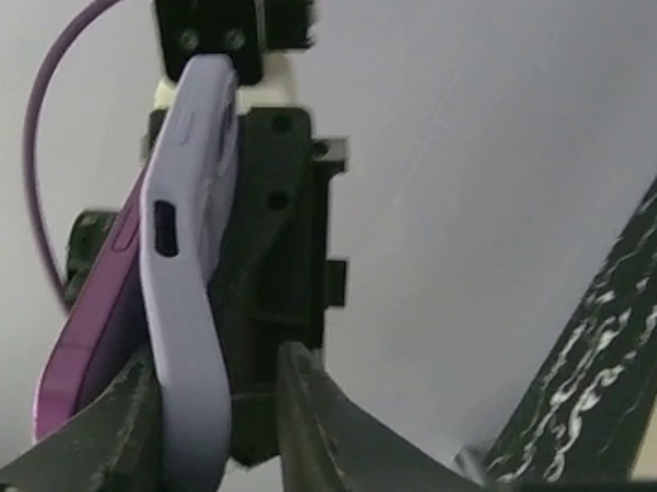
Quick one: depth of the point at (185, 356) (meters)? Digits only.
0.121
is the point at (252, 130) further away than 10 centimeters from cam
yes
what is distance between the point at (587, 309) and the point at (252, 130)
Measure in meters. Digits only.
0.603
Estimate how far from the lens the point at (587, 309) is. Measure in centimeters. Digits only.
77.4
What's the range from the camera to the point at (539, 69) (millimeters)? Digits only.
765
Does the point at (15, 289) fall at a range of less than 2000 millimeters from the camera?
yes
